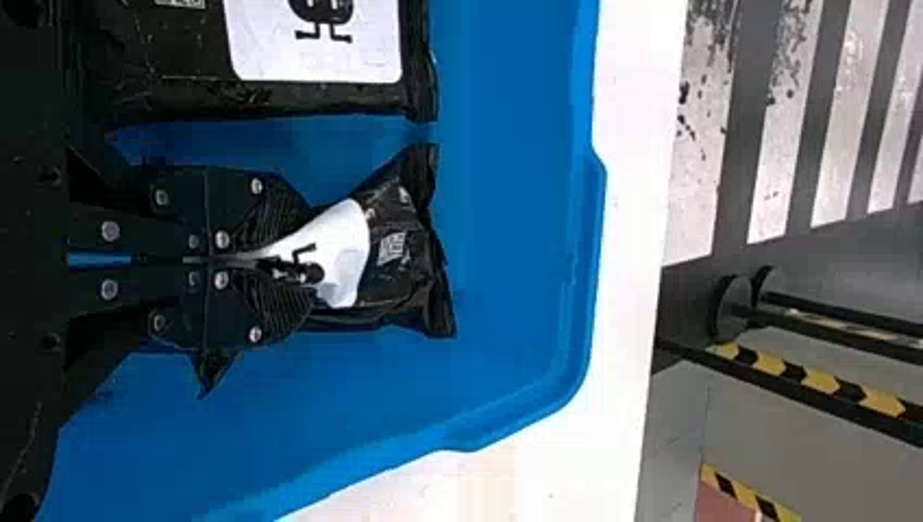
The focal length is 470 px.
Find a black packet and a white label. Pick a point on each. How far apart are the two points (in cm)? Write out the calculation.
Black packet: at (188, 59), depth ~ 14.8 cm
White label: at (303, 40), depth ~ 16.8 cm
Gap in the image plane ~ 3.4 cm
Depth gap = 16.8 - 14.8 = 2.0 cm
Distance = sqrt(gap in the image plane**2 + depth gap**2) = sqrt(3.4**2 + 2.0**2) = 3.9 cm
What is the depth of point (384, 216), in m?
0.201
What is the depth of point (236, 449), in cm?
17.6
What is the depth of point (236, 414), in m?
0.190
